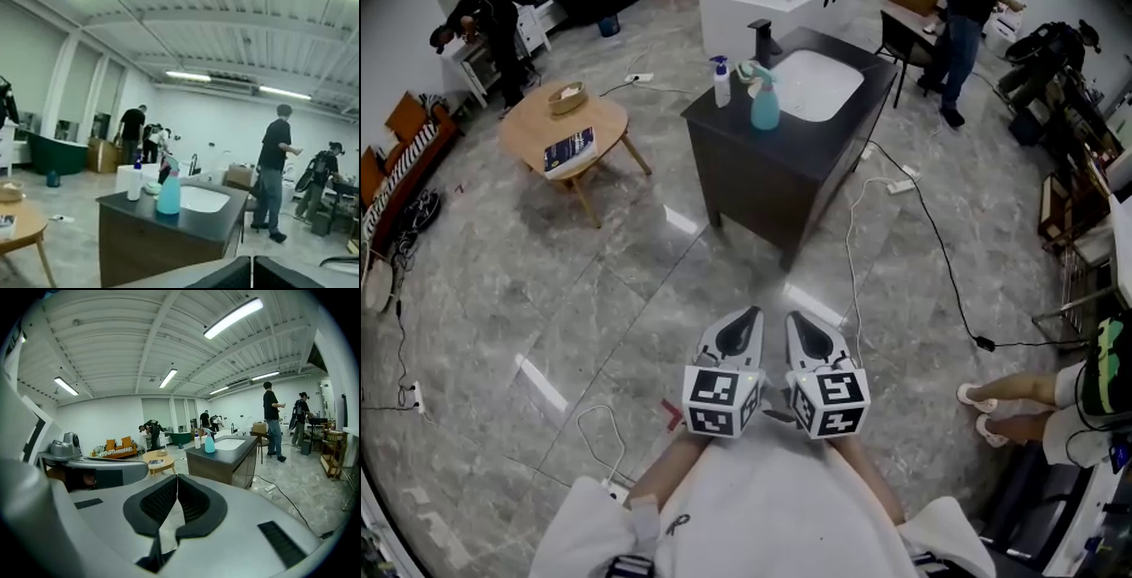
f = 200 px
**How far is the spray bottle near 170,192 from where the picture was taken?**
It's roughly 66 centimetres from the lens.

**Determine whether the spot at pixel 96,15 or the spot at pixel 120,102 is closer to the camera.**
Pretty sure it's the spot at pixel 96,15.

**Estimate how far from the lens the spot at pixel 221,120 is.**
Close to 456 centimetres.

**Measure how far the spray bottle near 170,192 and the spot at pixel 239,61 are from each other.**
My estimate is 400 centimetres.

